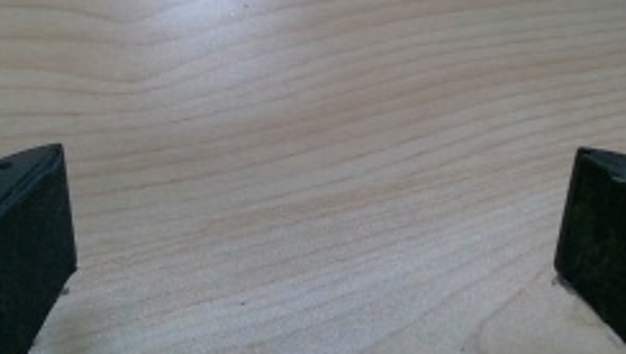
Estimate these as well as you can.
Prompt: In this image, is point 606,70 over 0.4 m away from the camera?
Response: No

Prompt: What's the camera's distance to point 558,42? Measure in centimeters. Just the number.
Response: 20

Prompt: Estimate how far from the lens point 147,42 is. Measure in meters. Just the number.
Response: 0.16

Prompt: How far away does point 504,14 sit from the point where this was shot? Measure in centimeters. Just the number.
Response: 20

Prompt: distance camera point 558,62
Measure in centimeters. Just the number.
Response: 19

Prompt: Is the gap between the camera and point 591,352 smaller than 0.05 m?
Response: No

